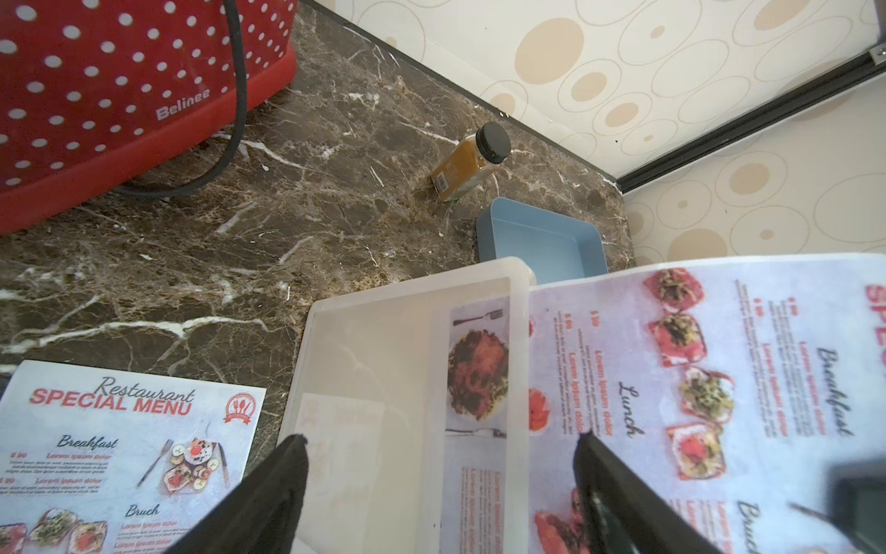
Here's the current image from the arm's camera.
If a scanner bar swept this photo starting at its right side, which would it pass over sooner, the red polka-dot toaster or the small bottle at 475,158?
the small bottle
In an upside-down mirrored copy of this picture, flipped only top to bottom, which half holds the red polka-dot toaster: right or left?
left
Would the small bottle at 475,158 lead if the small bottle at 475,158 and the red polka-dot toaster got reeled in toward the camera together?
no
